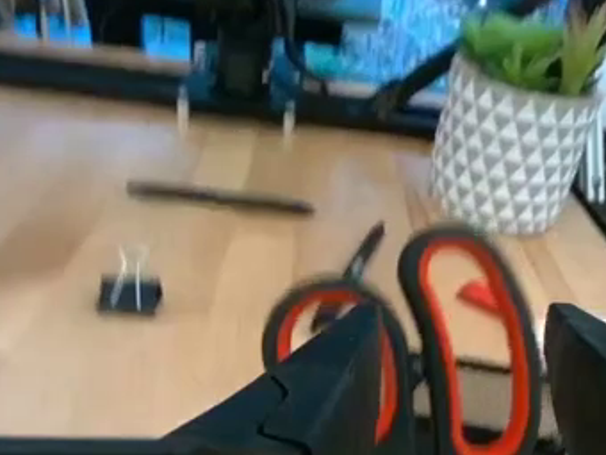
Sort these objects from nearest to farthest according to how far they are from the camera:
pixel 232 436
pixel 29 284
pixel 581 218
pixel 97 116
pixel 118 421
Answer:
pixel 232 436
pixel 118 421
pixel 29 284
pixel 581 218
pixel 97 116

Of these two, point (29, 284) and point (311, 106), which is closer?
point (29, 284)

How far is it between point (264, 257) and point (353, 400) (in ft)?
1.175

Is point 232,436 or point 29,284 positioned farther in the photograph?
point 29,284

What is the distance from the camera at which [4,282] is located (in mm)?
382

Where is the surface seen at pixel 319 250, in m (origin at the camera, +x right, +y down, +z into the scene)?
(0.014, 0.017, 0.441)

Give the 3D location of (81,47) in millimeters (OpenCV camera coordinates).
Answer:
(-265, -220, 764)

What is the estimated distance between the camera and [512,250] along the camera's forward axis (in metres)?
0.462

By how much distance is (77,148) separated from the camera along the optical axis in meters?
0.546

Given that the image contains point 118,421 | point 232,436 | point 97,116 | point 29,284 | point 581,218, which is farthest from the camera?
point 97,116

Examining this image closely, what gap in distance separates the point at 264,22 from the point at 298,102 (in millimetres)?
91

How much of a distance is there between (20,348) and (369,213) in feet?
0.889

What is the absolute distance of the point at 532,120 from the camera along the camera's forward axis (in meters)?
0.417

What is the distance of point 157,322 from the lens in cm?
36.1

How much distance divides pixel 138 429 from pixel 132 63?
1.751 feet

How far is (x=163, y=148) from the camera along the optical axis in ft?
1.848

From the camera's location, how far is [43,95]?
643 mm

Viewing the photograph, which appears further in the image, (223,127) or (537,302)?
(223,127)

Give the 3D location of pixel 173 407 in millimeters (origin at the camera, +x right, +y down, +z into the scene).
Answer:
(-63, 91, 307)

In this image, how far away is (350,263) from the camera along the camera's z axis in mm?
424

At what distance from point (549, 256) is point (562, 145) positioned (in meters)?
0.095

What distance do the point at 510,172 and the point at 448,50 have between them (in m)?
0.208

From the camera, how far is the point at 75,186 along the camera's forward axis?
0.490 m
